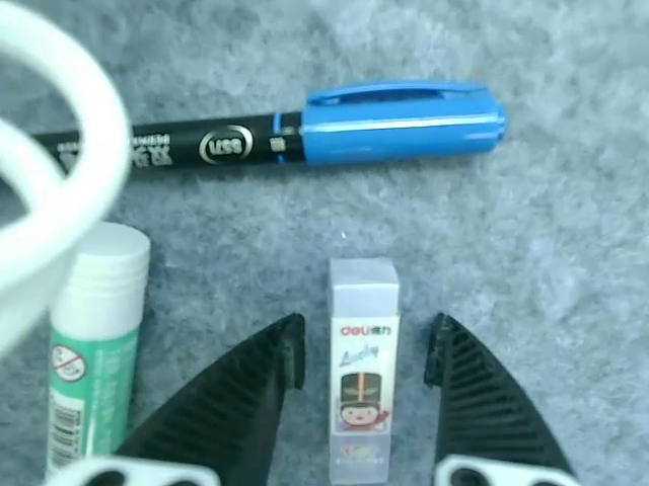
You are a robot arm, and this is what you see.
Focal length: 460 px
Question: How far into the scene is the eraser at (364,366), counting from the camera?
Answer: 108 millimetres.

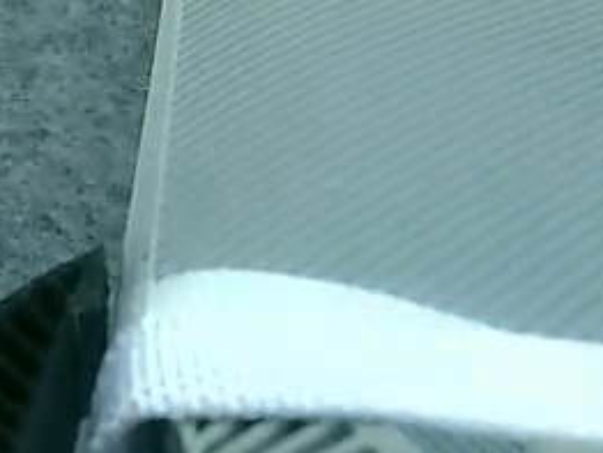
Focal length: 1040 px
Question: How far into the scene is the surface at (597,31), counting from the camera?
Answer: 262 millimetres.

